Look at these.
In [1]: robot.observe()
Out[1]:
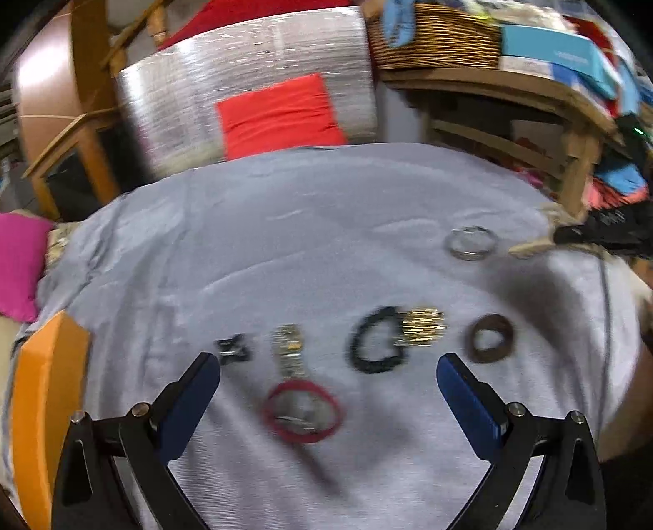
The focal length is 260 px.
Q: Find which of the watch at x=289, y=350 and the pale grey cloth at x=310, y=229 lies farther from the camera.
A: the pale grey cloth
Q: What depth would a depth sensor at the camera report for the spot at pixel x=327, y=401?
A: about 6.5 in
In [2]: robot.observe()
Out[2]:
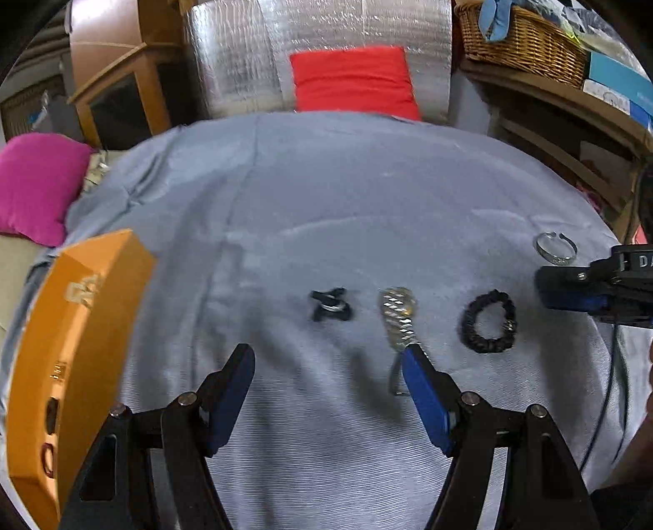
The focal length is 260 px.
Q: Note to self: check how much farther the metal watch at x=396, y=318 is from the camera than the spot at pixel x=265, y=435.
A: about 2.1 in
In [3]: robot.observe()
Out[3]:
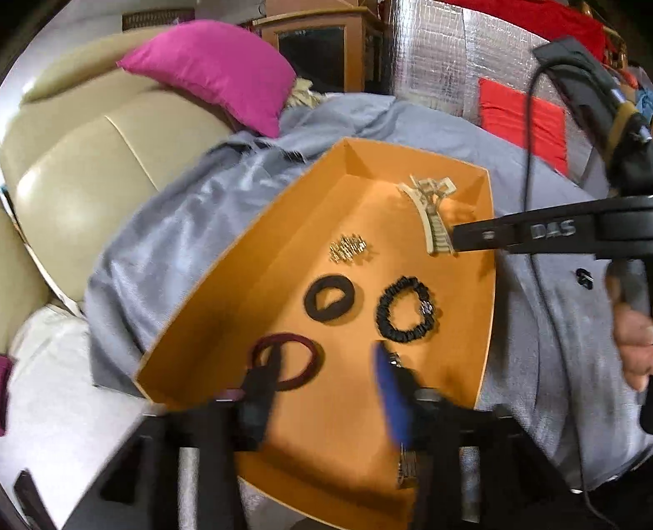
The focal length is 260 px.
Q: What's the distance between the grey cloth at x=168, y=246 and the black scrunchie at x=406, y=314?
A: about 11.4 in
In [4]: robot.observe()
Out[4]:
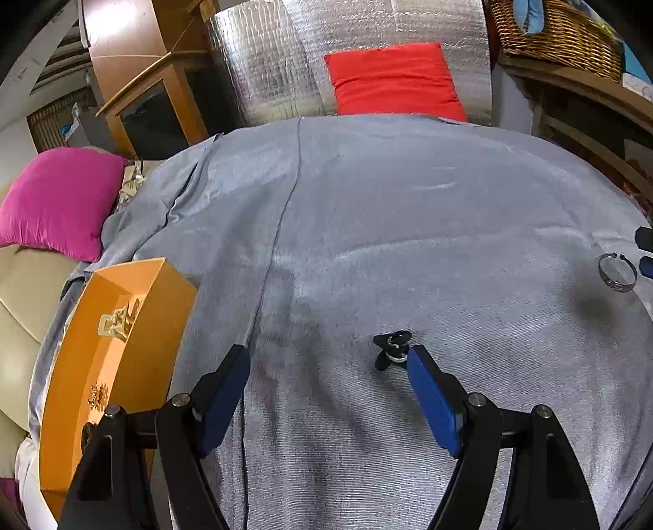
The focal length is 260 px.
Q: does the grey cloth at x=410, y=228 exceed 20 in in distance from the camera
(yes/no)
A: no
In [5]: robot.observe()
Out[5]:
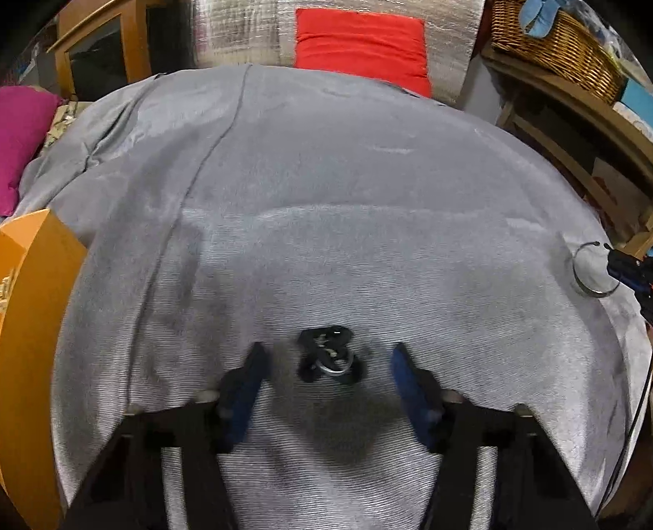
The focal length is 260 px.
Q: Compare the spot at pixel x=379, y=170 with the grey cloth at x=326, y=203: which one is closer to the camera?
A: the grey cloth at x=326, y=203
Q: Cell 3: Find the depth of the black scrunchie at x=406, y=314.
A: about 7.9 in
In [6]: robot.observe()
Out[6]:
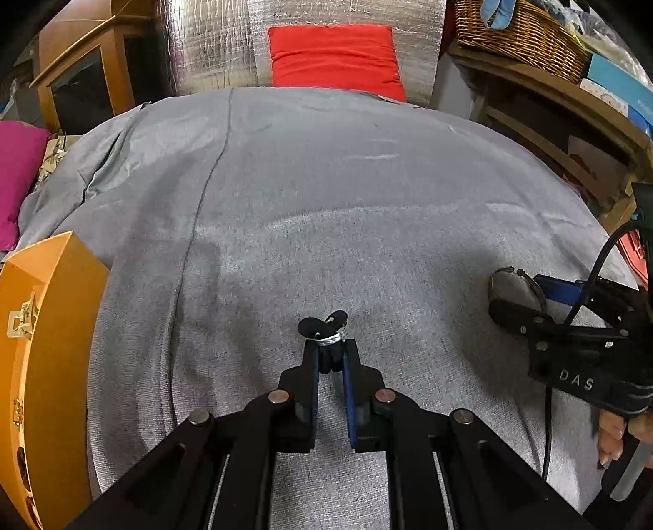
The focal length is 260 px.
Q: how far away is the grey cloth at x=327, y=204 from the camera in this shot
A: about 9.4 in
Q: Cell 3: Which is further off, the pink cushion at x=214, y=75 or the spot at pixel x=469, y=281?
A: the pink cushion at x=214, y=75
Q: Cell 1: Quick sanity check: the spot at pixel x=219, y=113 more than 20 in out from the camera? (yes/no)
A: yes
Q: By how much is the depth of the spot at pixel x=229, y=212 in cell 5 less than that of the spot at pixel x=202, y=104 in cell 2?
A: 23.4 in
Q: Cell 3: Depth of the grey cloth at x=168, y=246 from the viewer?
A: about 11.2 in
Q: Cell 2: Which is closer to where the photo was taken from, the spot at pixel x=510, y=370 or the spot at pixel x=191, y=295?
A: the spot at pixel x=510, y=370
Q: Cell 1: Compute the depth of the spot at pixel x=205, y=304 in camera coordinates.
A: about 11.0 in
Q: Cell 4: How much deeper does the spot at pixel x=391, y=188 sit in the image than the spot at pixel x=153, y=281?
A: about 6.2 in
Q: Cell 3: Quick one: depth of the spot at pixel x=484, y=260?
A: about 7.7 in
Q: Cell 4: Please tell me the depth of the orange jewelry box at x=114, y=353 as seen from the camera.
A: about 8.7 in
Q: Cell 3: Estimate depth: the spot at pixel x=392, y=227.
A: about 10.8 in
